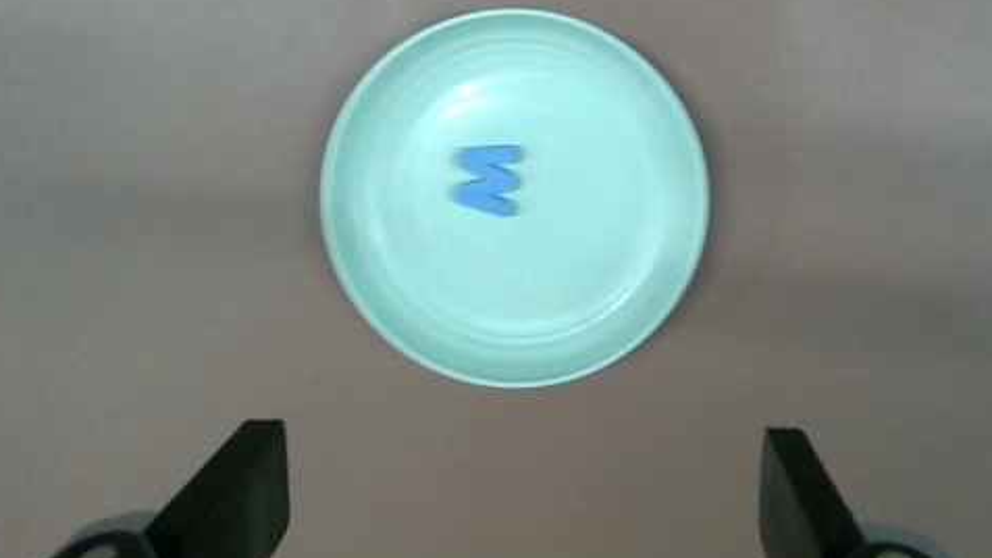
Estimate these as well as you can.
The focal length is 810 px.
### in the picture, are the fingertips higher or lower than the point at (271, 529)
higher

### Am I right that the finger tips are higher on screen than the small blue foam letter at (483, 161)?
no

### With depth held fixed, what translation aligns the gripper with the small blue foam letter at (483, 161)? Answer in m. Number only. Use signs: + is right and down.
-0.040, -0.038

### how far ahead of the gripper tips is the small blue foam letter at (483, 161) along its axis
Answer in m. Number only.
0.275

